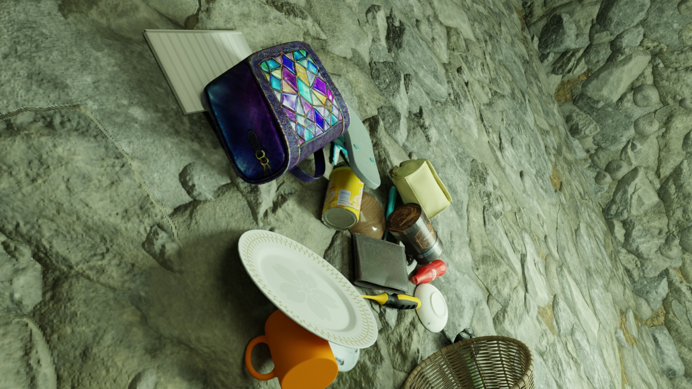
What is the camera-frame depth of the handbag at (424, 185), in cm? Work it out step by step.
Opposite edges: (403, 161), (437, 215)
Actual span across the view ≈ 13.7 cm
Apparent span = √((437 - 403)² + (215 - 161)²) = 64 px
Focal length ≈ 500 px
Distance = focal length · actual span / apparent span = 500 · 13.7 / 64 = 107.0 cm
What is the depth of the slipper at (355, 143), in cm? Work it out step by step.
Opposite edges: (349, 106), (367, 187)
Actual span across the view ≈ 16.0 cm
Apparent span = √((367 - 349)² + (187 - 106)²) = 83 px
Distance = focal length · actual span / apparent span = 500 · 16.0 / 83 = 96.4 cm
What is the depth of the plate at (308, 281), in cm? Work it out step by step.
Opposite edges: (242, 234), (374, 343)
Actual span across the view ≈ 24.7 cm
Apparent span = √((374 - 242)² + (343 - 234)²) = 171 px
Distance = focal length · actual span / apparent span = 500 · 24.7 / 171 = 72.2 cm
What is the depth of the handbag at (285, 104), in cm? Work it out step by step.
Opposite edges: (249, 55), (312, 180)
Actual span across the view ≈ 23.3 cm
Apparent span = √((312 - 249)² + (180 - 55)²) = 140 px
Distance = focal length · actual span / apparent span = 500 · 23.3 / 140 = 83.2 cm
